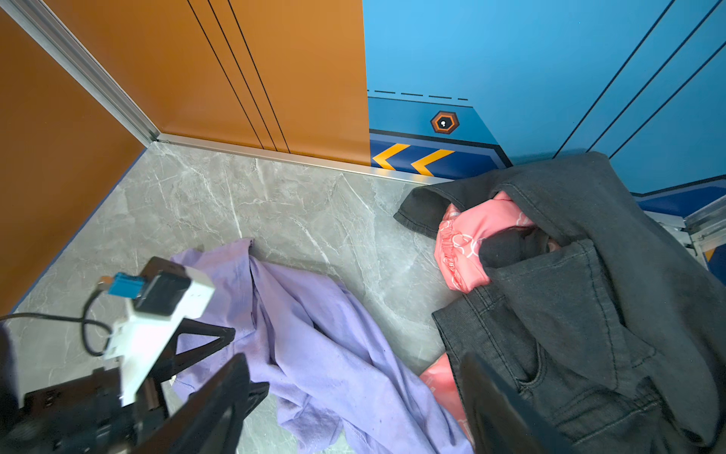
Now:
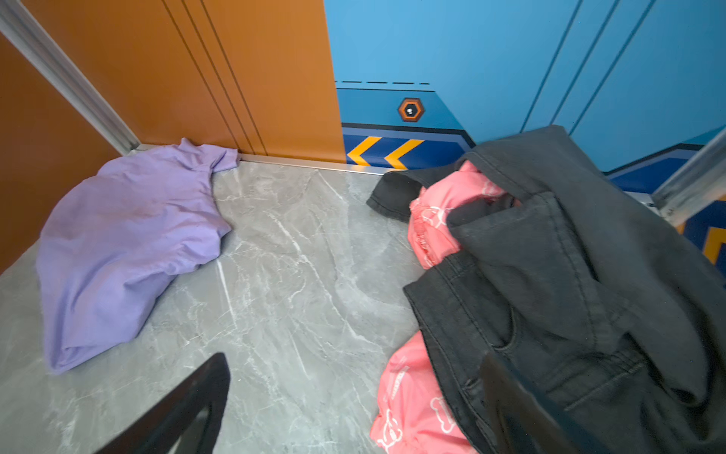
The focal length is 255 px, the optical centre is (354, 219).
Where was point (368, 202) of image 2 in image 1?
[395, 216]
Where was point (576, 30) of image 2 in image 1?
[637, 59]
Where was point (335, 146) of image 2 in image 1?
[360, 149]
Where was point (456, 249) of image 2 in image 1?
[486, 280]
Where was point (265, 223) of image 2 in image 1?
[293, 230]
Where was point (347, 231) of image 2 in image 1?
[374, 243]
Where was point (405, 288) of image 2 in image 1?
[434, 314]
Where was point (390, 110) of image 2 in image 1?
[422, 121]
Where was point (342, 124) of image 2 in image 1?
[370, 130]
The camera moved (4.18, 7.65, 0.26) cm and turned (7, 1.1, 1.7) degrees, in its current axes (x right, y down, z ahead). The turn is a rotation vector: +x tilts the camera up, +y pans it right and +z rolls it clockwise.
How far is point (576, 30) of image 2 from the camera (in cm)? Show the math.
Match in image 1: (637, 59)
Lens distortion: small, but non-square pixels can throw off triangulation
Depth ≈ 32.3 cm
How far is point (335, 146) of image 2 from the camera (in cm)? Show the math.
Match in image 1: (360, 149)
Lens distortion: small
Corrected for the turn = (360, 149) rotated by (-7, -1.1, -1.7) degrees = (353, 182)
Disparity in y = 182 - 146 = 36 px
Pixels from centre = 182 - 219 = -37 px
Depth = (focal length · move down - pixels from centre · move ahead) / disparity = (255 · 7.65 - (-37) · 0.26) / 36 = (1950.75 - (-9.62)) / 36 = 1960.37 / 36 = 54.5 cm
